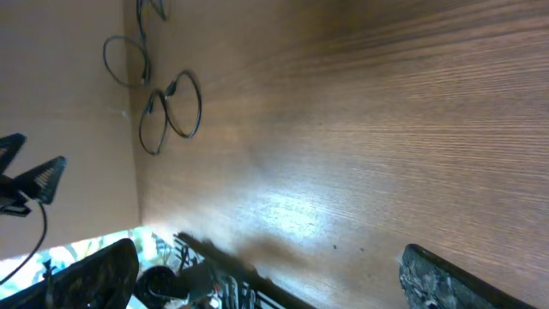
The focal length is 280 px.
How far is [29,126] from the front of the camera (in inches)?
30.84

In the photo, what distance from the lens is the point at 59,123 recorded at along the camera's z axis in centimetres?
82.8

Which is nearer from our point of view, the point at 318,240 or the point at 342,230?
the point at 342,230

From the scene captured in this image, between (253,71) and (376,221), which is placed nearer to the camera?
(376,221)

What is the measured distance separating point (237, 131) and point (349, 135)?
22.6cm

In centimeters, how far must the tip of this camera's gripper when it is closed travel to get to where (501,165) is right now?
22.1

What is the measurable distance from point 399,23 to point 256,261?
0.41 meters

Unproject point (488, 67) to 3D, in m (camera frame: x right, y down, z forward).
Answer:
(0.172, -0.069, 0.219)

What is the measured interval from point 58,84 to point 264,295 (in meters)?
0.85

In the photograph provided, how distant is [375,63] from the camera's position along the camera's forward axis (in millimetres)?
289

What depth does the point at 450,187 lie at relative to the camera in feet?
0.81

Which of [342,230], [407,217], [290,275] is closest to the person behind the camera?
[407,217]

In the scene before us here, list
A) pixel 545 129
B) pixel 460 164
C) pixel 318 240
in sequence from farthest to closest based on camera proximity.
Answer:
pixel 318 240, pixel 460 164, pixel 545 129

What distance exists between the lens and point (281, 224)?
0.42 m

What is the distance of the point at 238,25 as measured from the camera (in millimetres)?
465

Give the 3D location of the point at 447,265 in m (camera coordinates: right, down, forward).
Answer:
(0.047, 0.030, 0.074)

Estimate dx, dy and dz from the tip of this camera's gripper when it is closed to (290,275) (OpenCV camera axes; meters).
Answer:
(0.028, 0.148, 0.323)

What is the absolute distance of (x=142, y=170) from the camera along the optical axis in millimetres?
921

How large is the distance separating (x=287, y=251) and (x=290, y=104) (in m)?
0.22

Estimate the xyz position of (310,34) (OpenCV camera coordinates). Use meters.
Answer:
(0.048, -0.151, 0.352)

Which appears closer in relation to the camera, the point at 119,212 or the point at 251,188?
the point at 251,188

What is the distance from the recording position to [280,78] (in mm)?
398

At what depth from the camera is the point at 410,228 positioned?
0.28m

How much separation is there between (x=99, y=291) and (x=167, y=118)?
697 millimetres

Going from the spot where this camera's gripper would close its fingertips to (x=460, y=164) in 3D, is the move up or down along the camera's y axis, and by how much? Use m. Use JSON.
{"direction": "up", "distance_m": 0.026}

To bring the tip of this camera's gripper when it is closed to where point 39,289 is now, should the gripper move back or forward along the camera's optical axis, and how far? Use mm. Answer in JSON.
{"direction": "back", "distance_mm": 35}

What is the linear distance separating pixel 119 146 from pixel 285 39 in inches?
30.86
